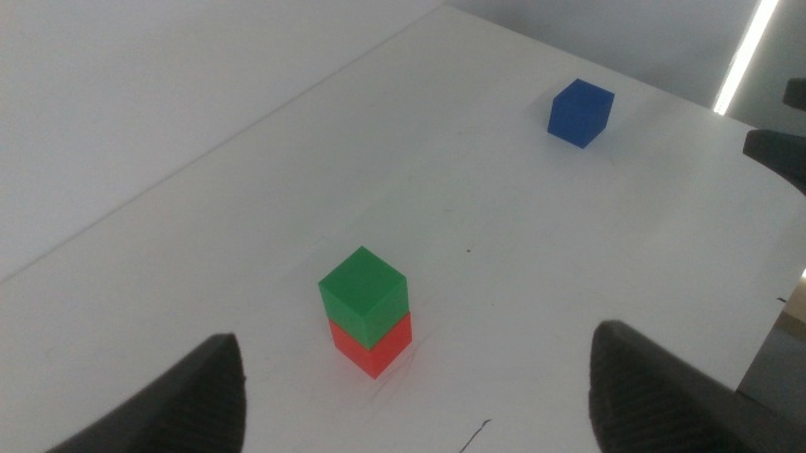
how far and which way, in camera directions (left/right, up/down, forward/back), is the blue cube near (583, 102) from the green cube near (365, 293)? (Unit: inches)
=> right by 9.4; up by 7.7; forward by 8.6
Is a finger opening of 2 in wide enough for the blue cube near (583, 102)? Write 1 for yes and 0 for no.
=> 0
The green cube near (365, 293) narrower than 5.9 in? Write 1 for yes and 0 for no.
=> 1
